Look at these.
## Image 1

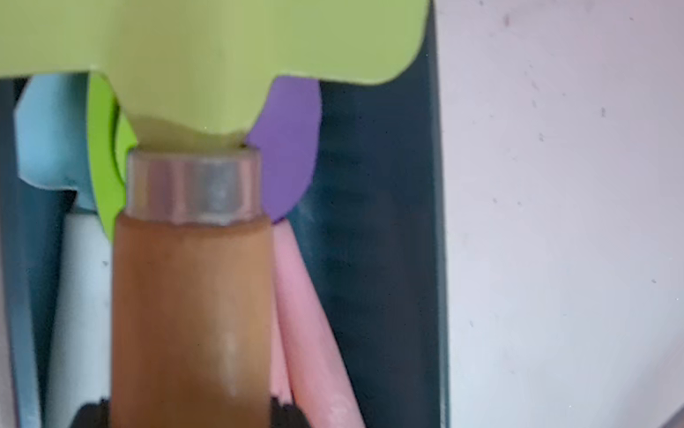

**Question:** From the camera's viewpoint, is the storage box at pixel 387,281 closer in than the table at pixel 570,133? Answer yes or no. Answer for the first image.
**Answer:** Yes

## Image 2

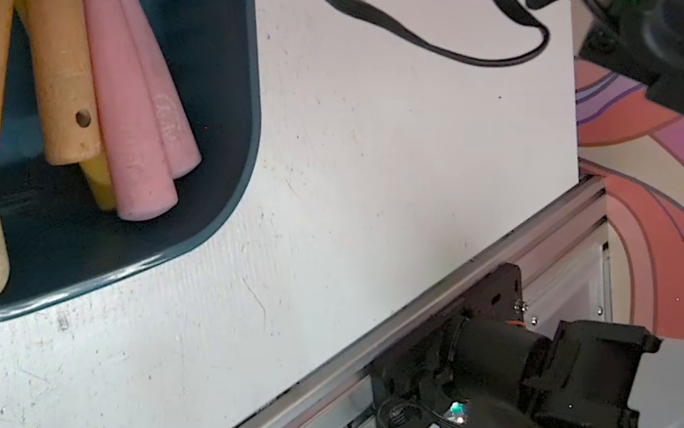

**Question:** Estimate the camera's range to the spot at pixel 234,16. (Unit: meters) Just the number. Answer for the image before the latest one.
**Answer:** 0.077

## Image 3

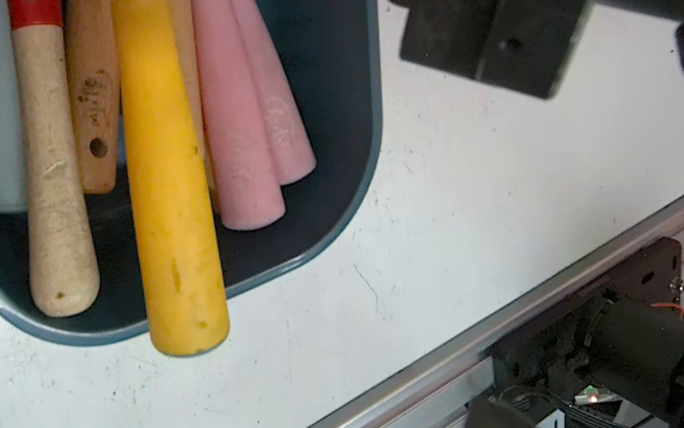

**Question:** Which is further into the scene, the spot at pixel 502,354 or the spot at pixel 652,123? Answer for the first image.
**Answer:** spot at pixel 652,123

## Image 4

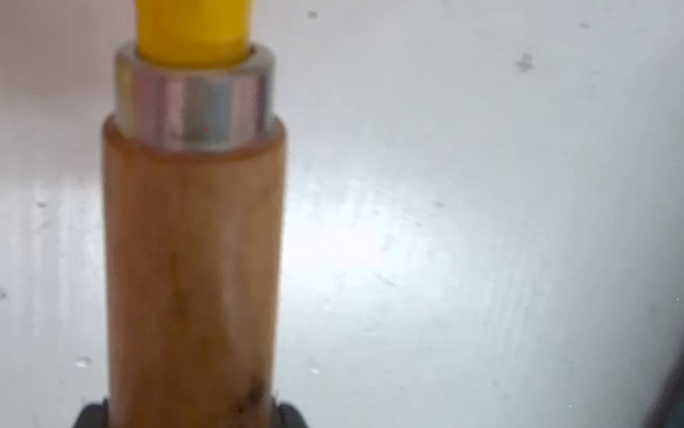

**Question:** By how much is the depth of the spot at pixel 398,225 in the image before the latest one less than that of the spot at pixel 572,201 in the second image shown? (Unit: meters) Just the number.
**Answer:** 0.316

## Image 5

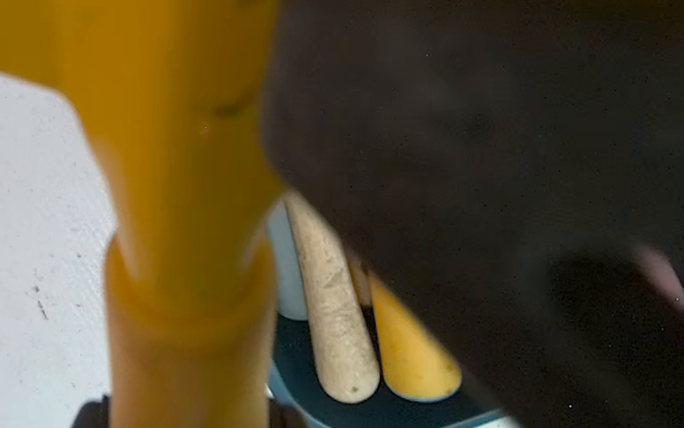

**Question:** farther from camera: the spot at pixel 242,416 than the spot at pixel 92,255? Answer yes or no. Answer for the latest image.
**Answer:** No

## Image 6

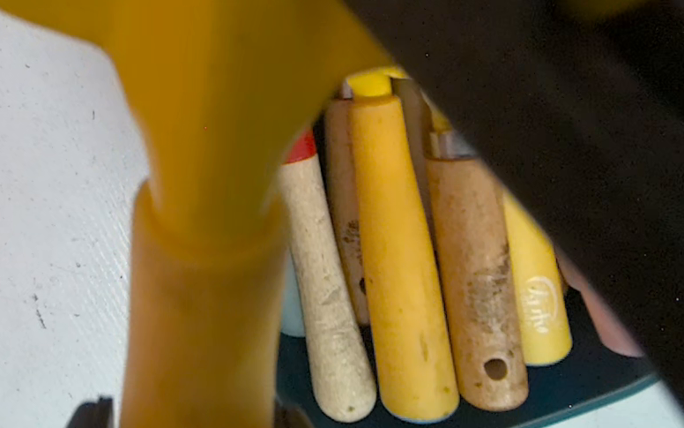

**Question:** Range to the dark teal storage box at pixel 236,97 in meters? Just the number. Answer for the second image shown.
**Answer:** 0.257

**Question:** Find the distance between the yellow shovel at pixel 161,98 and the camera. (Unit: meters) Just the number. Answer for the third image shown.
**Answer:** 0.156

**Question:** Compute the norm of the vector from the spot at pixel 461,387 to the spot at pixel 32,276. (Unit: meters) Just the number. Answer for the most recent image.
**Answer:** 0.175

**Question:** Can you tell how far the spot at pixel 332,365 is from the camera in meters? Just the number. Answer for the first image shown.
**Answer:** 0.263

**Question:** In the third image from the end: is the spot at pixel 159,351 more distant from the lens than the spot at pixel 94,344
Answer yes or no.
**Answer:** No

